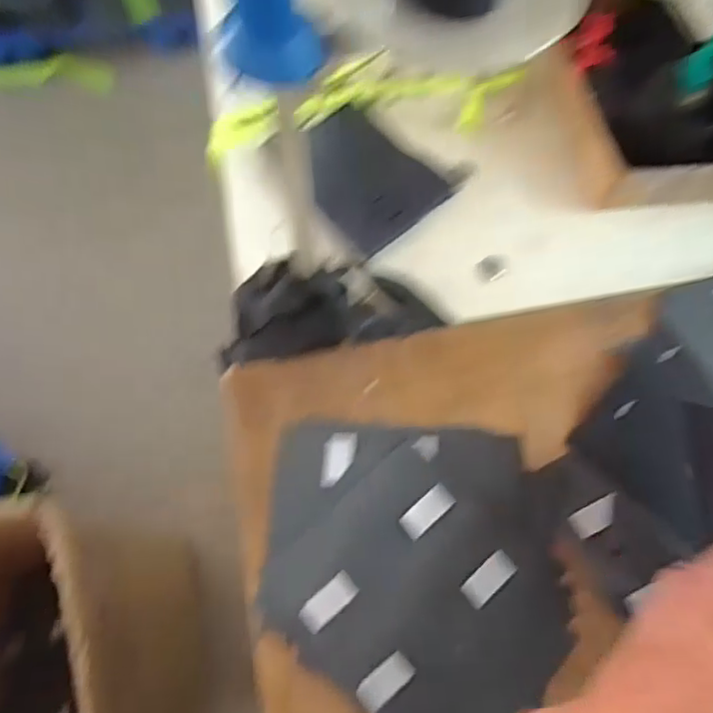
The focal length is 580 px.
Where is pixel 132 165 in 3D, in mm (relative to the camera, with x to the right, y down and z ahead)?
(-643, -549, 1666)

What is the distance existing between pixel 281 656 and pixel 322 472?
0.14m

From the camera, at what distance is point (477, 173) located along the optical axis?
1.957 feet

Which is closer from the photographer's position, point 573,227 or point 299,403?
point 299,403

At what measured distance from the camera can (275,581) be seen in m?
0.45

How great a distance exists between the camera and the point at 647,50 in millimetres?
668

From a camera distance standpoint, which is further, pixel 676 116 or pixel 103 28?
pixel 103 28

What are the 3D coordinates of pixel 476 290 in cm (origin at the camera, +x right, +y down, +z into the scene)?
(11.8, -6.5, 56.8)

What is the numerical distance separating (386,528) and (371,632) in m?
0.08

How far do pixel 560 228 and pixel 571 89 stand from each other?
0.460 ft

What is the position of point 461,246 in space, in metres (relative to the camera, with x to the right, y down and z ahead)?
(0.104, -0.109, 0.573)

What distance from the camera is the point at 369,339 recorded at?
21.04 inches

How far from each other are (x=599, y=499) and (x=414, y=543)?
0.504 feet

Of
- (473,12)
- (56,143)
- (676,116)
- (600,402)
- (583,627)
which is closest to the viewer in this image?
(473,12)

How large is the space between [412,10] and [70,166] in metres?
1.60

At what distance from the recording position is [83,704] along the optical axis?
57.7 cm

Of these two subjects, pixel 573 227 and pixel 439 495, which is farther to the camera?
pixel 573 227

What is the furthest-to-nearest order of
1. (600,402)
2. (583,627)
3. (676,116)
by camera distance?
(676,116), (600,402), (583,627)

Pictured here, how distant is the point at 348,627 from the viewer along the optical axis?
0.44 metres

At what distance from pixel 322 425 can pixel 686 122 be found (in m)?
0.45

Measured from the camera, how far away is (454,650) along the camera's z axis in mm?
431

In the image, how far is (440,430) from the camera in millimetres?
486

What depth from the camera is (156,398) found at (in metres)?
1.63
